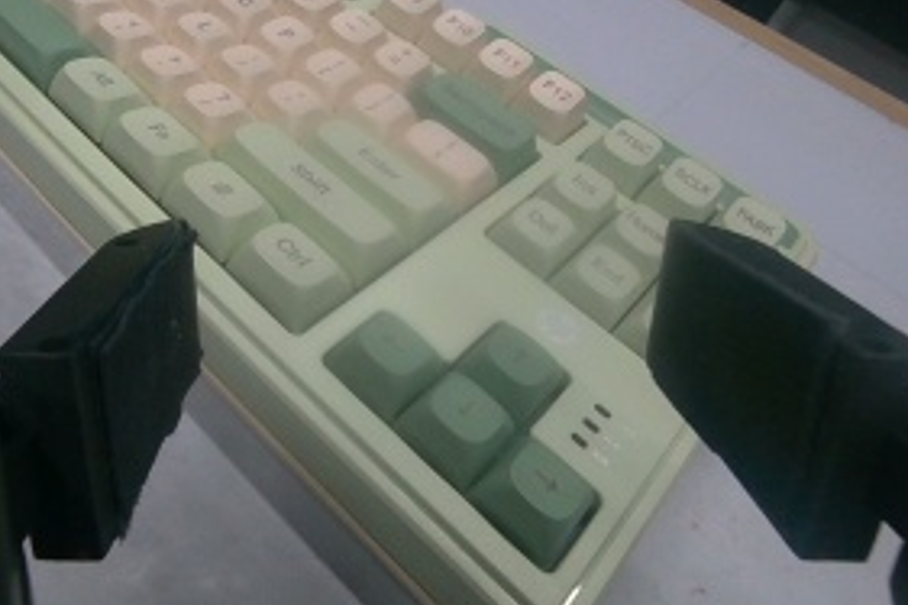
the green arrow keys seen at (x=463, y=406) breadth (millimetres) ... 17
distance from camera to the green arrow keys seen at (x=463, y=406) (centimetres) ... 13
